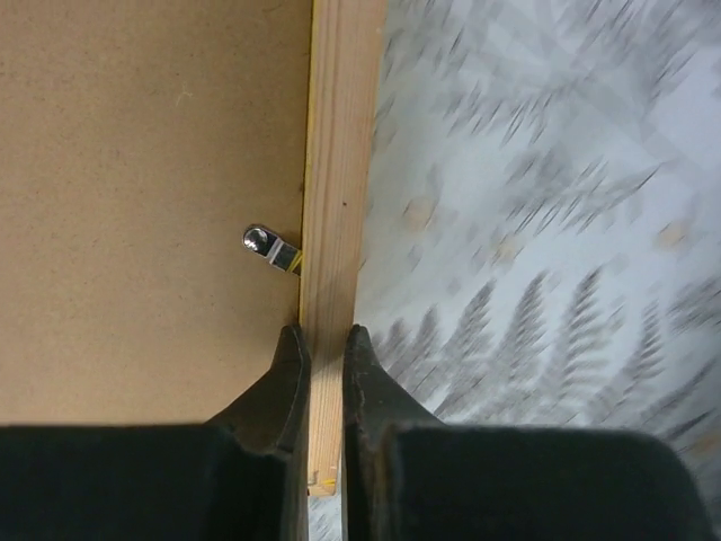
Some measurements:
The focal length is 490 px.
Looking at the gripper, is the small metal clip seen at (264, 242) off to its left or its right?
left
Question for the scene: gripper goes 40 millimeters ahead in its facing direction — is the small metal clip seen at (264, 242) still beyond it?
nope
